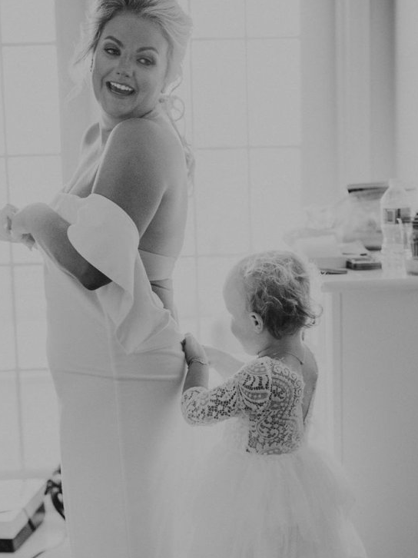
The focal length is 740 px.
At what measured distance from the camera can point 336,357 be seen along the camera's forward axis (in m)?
1.60

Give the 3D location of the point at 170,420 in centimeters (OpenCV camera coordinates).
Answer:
(-8, 28, 145)

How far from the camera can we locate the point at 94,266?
4.26ft

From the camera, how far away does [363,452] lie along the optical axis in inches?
63.5

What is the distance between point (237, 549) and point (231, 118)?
1.59 metres

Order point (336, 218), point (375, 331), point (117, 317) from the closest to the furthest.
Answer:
point (117, 317)
point (375, 331)
point (336, 218)

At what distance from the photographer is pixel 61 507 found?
7.95 feet

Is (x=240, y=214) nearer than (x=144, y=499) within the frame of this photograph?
No

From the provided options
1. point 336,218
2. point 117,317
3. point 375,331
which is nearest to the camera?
point 117,317

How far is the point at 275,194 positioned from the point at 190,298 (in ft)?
1.57

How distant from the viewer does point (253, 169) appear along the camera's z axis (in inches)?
100

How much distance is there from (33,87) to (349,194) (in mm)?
1149

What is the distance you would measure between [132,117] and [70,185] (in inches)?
8.3

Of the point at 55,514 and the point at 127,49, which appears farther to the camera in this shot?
the point at 55,514

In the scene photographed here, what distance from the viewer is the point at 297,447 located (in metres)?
1.38

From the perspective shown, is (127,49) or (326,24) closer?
(127,49)

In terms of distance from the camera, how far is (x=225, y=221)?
2.58 m

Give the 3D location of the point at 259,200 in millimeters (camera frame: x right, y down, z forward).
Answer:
(176, -275, 2566)

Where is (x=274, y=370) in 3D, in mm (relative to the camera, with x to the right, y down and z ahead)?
(118, 165, 1319)

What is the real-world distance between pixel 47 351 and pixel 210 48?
141 centimetres

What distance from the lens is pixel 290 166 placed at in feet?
8.36

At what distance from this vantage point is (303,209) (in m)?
2.30

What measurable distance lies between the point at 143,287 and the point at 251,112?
132cm
